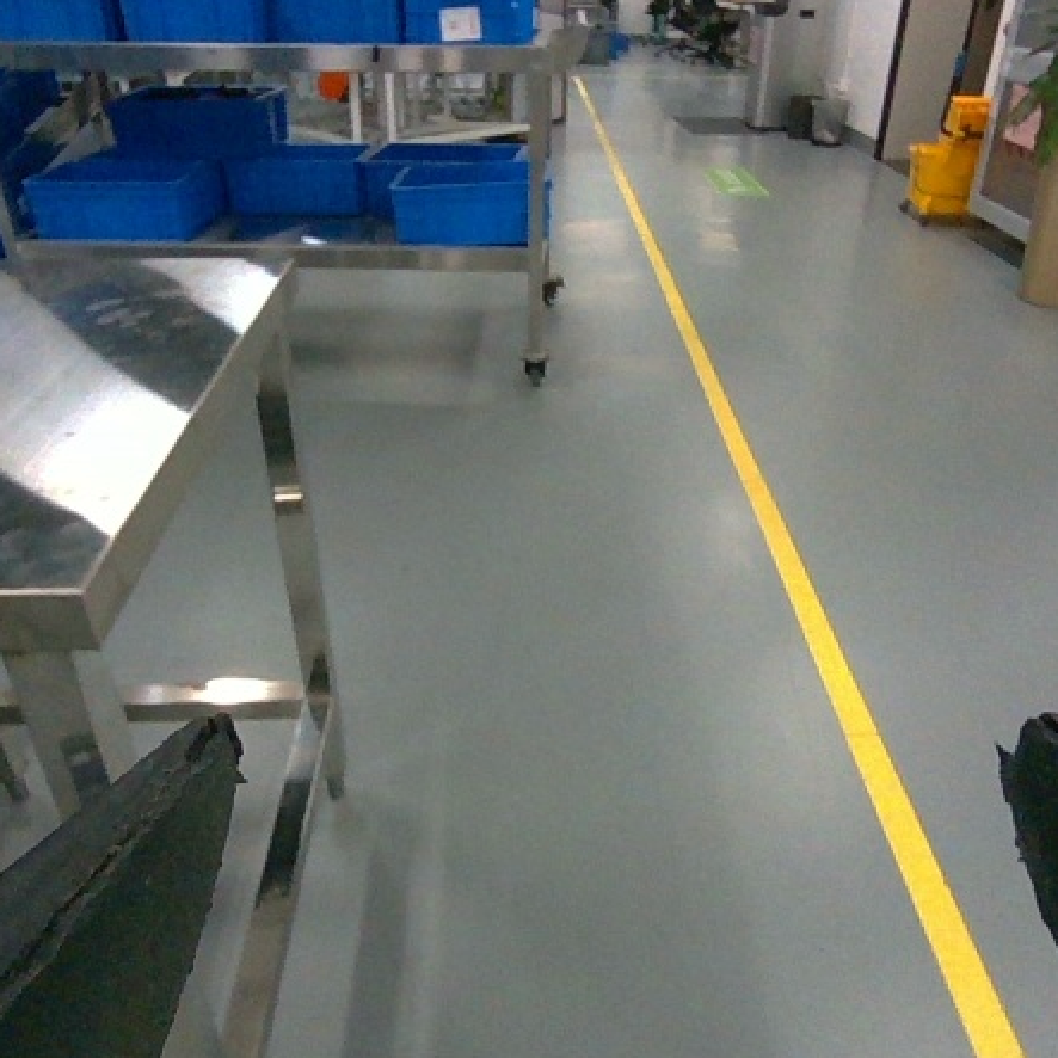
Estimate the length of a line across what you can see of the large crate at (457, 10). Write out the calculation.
True span ≈ 33.5 cm
Endpoints: (407, 10), (536, 10)
Span in pixels = 536 - 407 = 129 px
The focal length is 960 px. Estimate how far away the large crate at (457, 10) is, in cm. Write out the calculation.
Distance = focal length × true span / span in pixels = 960 × 33.5 / 129 = 249.3 cm
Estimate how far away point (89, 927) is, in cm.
7.1
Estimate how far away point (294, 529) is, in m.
1.164
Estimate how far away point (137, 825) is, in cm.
8.0
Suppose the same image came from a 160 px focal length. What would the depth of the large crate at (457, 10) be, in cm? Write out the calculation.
Distance = focal length × true span / span in pixels = 160 × 33.5 / 129 = 41.6 cm
